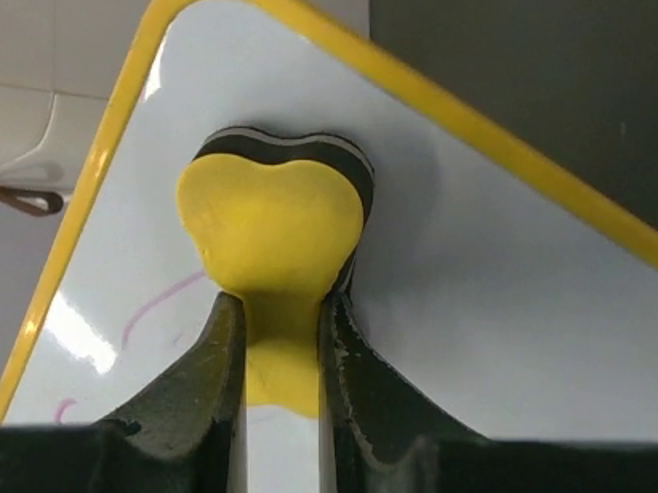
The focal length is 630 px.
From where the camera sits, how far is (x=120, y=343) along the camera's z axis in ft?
0.588

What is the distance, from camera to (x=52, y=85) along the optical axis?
0.671ft

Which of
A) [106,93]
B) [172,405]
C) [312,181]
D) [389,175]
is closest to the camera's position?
[172,405]

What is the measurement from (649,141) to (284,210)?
15.0 centimetres

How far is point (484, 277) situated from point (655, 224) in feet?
0.321

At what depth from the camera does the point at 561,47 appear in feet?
0.766

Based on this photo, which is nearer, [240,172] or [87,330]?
[240,172]

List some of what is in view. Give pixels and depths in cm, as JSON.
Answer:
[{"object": "whiteboard", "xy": [516, 314], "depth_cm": 15.0}, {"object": "eraser", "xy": [272, 218], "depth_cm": 12.3}]

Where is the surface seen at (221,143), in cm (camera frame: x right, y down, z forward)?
(-2.1, -2.1, 12.4)

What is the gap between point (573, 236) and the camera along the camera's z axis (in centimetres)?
13.9

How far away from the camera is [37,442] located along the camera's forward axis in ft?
0.111

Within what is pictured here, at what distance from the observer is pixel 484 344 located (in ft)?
0.504

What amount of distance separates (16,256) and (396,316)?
0.493m

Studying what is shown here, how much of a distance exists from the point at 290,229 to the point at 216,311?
2.2cm

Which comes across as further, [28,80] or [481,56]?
[481,56]

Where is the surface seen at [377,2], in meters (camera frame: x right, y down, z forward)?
(0.023, -0.119, 0.302)

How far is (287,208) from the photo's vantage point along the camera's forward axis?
0.398ft

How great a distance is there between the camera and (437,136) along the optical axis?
13.5 cm
